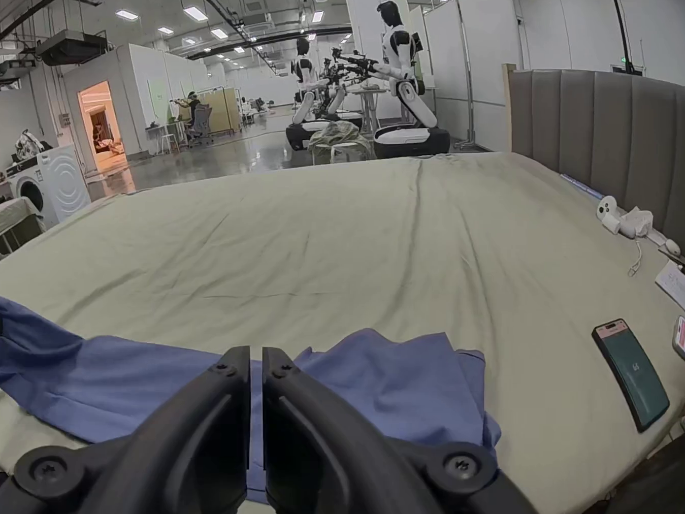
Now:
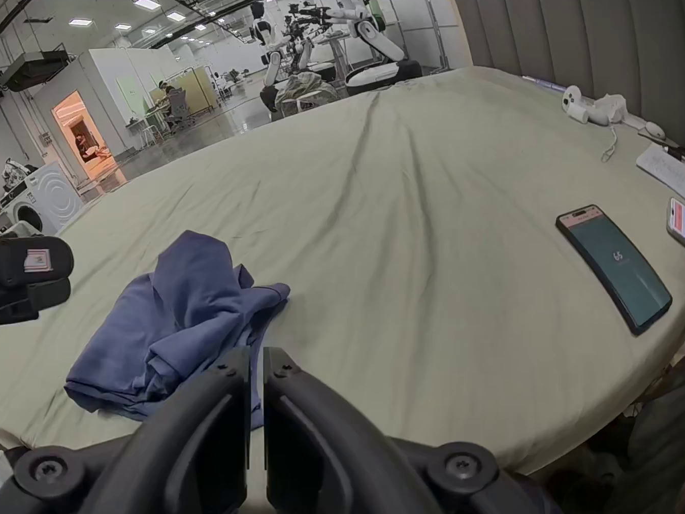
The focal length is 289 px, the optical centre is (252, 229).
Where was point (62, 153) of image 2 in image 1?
[77, 138]
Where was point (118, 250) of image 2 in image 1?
[140, 269]
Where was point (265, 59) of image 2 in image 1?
[299, 96]
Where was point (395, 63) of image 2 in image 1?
[427, 129]
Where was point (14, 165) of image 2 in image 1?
[30, 138]
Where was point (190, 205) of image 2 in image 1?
[228, 239]
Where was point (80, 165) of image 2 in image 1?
[92, 155]
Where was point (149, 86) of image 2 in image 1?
[177, 95]
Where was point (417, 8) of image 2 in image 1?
[455, 78]
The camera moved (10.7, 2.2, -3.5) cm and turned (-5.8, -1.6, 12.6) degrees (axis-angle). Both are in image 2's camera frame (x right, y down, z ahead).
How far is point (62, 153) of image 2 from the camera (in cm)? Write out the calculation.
In image 1: (77, 138)
Lens distortion: too large to triangulate
Estimated depth ≈ 697.3 cm
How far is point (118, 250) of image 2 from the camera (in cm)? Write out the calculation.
In image 1: (140, 269)
Lens distortion: too large to triangulate
Estimated depth ≈ 60.1 cm
